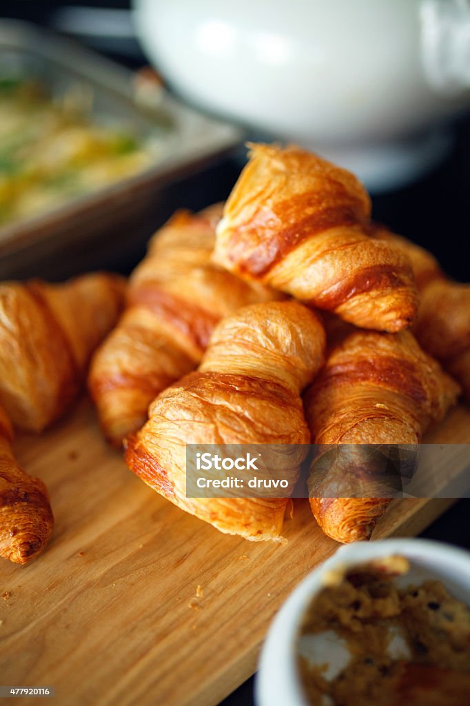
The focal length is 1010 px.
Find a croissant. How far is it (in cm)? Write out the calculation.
Location: (165, 321)
Opposite edges: (105, 434), (219, 205)
Span in the image = √((219 - 105)² + (434 - 205)²) = 256 px
True span ≈ 10.5 cm
Depth = focal length · true span / span in the image = 1010 · 10.5 / 256 = 41.4 cm
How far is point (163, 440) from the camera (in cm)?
36.4
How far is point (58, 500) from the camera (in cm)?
39.3
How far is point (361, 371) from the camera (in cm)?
38.3
